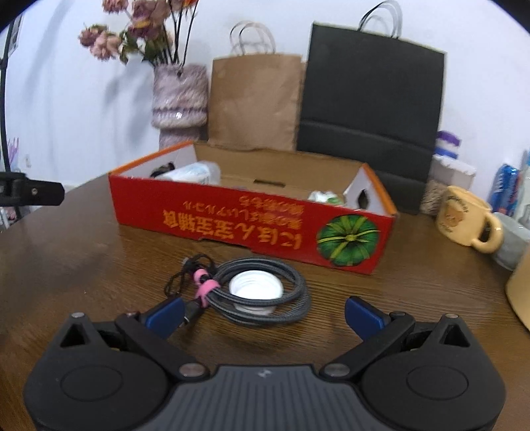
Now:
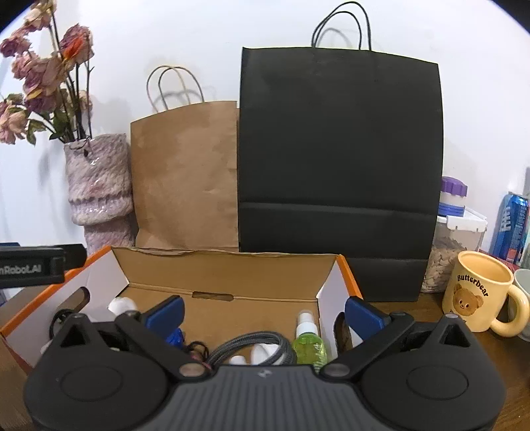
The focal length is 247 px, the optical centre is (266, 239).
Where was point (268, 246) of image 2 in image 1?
[315, 152]
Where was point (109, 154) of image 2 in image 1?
[196, 78]
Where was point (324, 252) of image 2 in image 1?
[354, 159]
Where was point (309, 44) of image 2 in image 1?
[357, 25]
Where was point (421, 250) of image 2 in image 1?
[420, 173]
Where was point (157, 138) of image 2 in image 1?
[237, 72]
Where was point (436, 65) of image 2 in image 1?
[444, 54]
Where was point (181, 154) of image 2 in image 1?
[257, 85]
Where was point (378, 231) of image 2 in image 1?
[391, 154]
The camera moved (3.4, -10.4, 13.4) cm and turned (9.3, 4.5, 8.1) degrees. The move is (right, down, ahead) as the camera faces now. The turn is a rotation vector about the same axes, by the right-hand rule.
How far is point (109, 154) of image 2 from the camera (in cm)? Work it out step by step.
In image 1: (196, 78)
Lens distortion: too large to triangulate
Depth by eye ≈ 32.9 cm
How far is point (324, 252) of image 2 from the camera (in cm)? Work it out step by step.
In image 1: (354, 159)
Lens distortion: too large to triangulate
Depth by eye ≈ 30.1 cm
